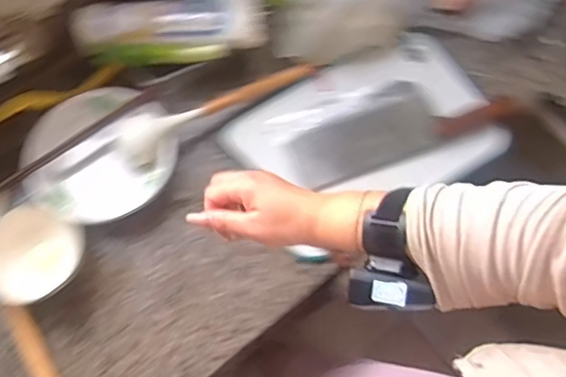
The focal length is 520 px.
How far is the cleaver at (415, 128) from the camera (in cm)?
72.0
